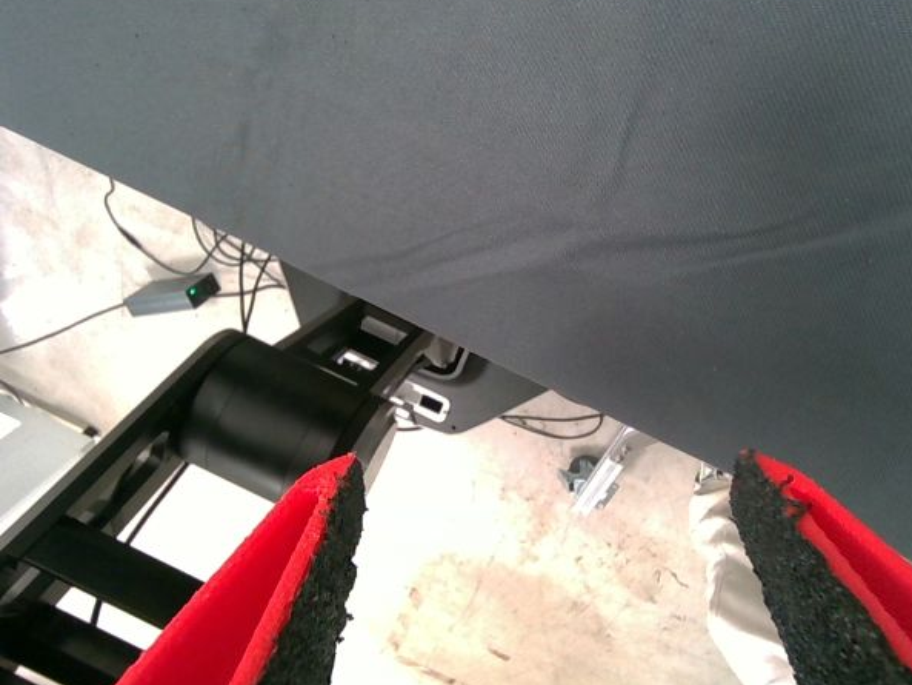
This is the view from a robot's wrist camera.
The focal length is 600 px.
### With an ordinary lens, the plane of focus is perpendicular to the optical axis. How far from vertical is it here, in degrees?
roughly 52 deg

